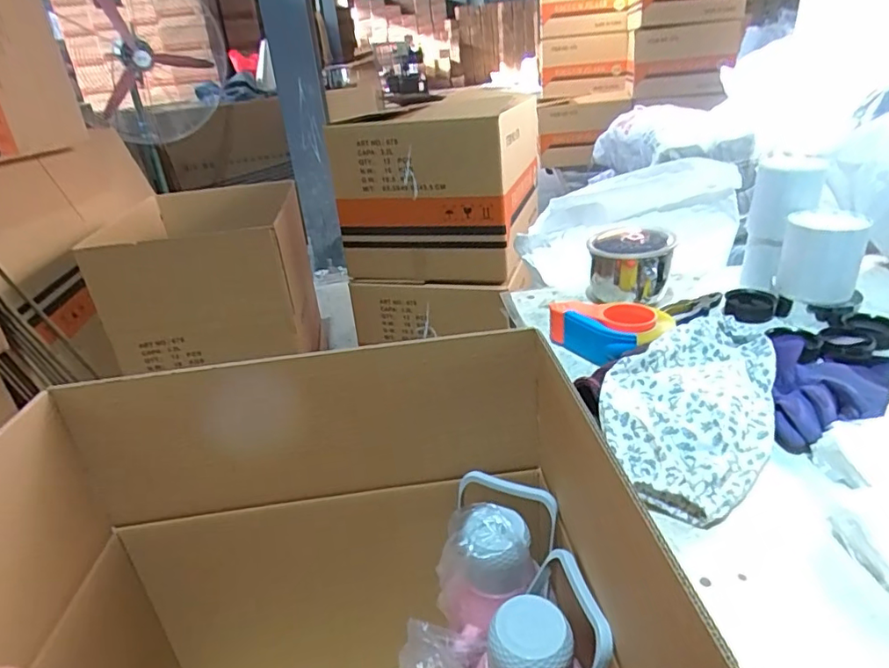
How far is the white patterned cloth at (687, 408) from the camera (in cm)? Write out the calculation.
Opposite edges: (703, 316), (703, 528)
Actual size ≈ 25.5 cm
Size in the image = 528 - 316 = 212 px
Focal length ≈ 550 px
Depth = focal length · actual size / size in the image = 550 · 25.5 / 212 = 66.2 cm
